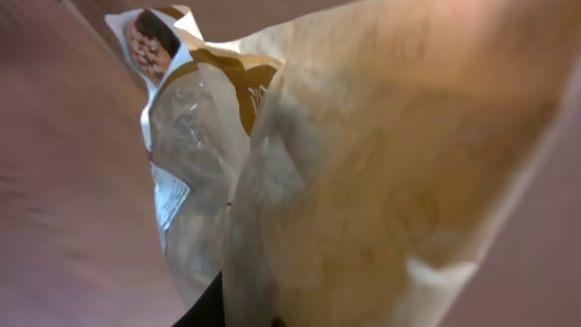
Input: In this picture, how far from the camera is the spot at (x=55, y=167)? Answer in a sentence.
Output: From the lens, the spot at (x=55, y=167) is about 42.3 cm away.
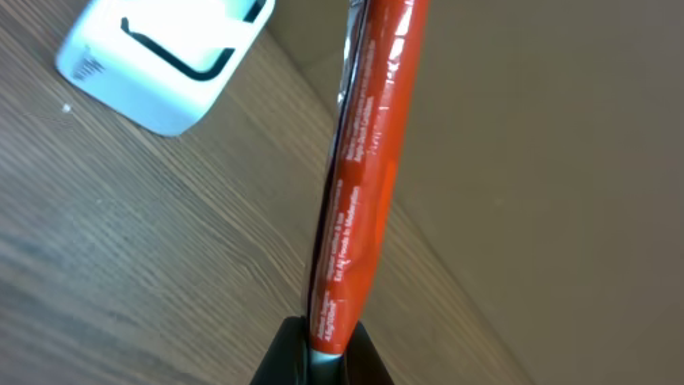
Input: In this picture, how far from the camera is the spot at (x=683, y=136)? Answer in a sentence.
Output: From the lens, the spot at (x=683, y=136) is about 28.3 cm away.
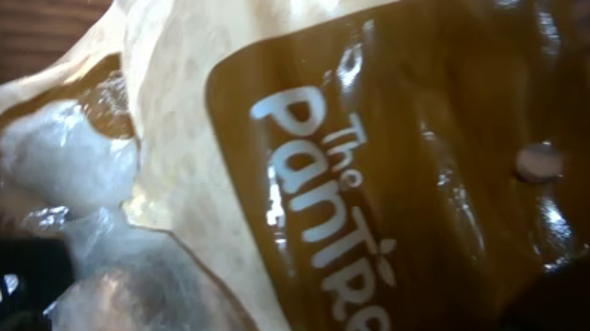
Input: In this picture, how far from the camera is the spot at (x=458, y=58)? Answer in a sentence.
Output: From the lens, the spot at (x=458, y=58) is about 9.0 cm away.
